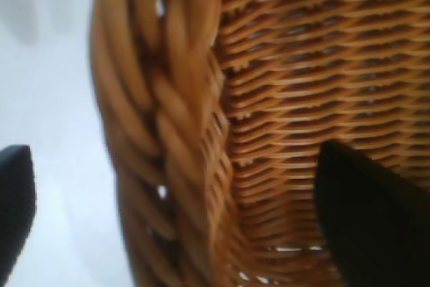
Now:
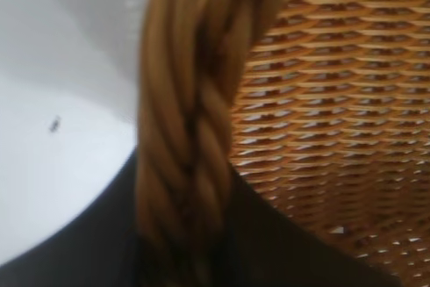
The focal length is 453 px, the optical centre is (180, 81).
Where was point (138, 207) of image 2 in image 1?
on the gripper
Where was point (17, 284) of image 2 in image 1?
on the gripper
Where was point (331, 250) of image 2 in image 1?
on the gripper
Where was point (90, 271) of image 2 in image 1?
on the gripper
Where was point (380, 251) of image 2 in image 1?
out of view
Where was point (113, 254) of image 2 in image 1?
on the gripper
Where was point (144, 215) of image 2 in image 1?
on the gripper
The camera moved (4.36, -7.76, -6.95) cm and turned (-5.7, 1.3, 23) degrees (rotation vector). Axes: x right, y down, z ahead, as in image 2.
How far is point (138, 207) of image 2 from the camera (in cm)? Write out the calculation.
In image 1: it moves with the camera, so can't triangulate
Depth ≈ 8.4 cm
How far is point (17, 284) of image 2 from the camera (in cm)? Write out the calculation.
In image 1: it moves with the camera, so can't triangulate
Depth ≈ 5.6 cm
